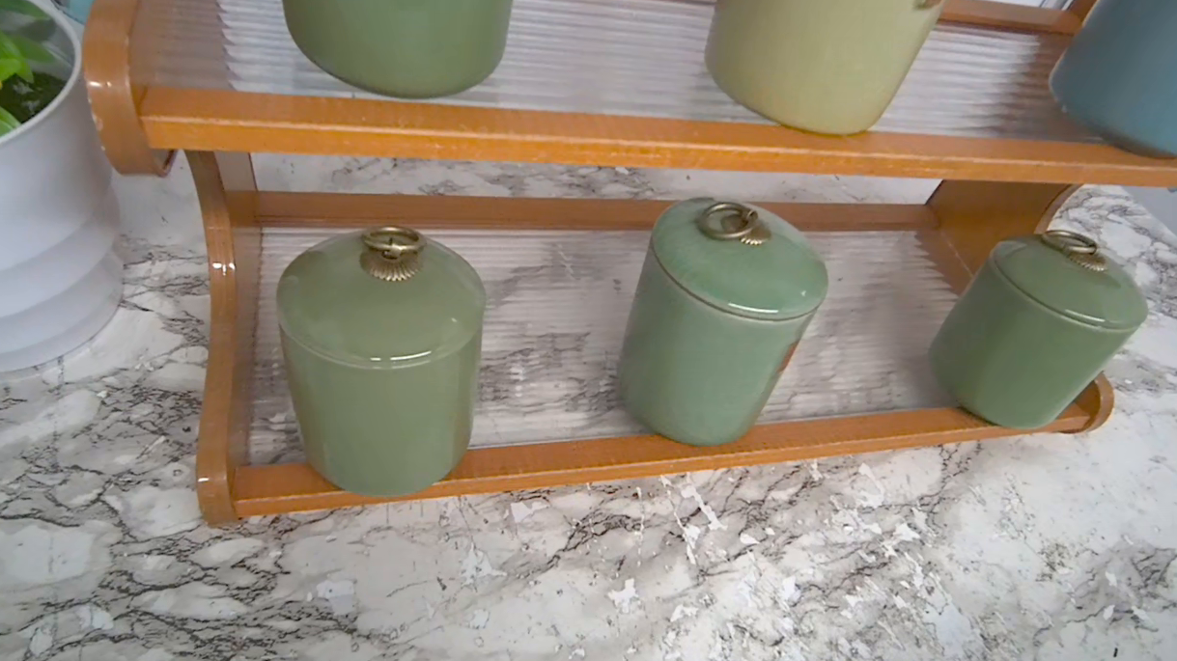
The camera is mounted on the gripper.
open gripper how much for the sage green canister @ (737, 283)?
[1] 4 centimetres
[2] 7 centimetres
[2] 7 centimetres

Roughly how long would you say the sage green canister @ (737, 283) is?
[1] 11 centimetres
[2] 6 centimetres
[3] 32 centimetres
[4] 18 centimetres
[1] 11 centimetres

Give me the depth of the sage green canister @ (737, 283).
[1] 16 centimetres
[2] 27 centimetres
[2] 27 centimetres

